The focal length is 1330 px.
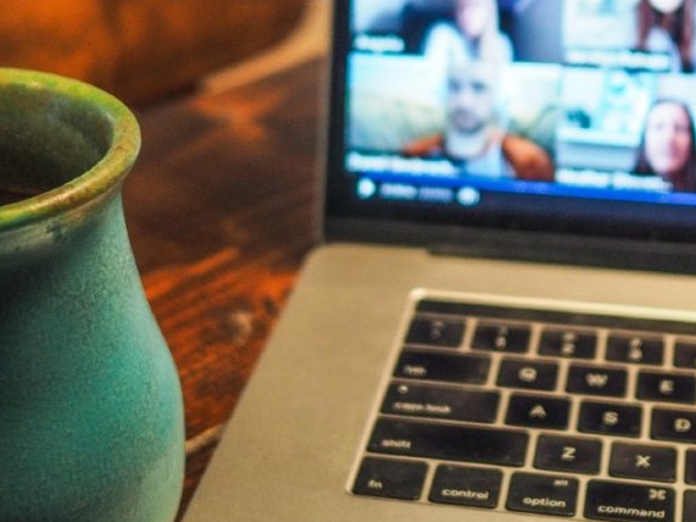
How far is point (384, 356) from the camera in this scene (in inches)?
20.2

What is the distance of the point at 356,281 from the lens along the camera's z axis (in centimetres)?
56

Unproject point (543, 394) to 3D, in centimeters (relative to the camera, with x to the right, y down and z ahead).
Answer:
(7, 5, 48)

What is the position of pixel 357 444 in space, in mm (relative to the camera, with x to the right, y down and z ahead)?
(4, 63, 464)

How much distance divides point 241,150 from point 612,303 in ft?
0.88

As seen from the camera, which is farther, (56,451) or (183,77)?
(183,77)

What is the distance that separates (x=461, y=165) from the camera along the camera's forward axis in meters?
0.56

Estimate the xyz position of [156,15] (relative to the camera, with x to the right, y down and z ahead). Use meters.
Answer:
(-0.15, -0.20, 1.05)

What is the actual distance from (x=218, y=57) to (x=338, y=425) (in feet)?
2.26

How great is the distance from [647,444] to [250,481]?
0.44 feet

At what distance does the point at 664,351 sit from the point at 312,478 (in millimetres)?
146

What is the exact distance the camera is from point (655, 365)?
0.49m

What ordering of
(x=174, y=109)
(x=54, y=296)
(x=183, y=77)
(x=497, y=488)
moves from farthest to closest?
(x=183, y=77) → (x=174, y=109) → (x=497, y=488) → (x=54, y=296)

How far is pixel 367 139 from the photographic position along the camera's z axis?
0.57 meters

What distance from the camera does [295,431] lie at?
1.55 ft

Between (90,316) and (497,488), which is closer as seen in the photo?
(90,316)

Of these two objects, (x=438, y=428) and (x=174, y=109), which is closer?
(x=438, y=428)

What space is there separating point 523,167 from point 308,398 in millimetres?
142

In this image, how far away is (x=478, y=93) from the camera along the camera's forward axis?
0.56 meters

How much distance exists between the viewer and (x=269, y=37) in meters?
1.15

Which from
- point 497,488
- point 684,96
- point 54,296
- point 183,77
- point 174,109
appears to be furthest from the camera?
point 183,77

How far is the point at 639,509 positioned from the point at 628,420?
45mm

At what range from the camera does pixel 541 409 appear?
470mm
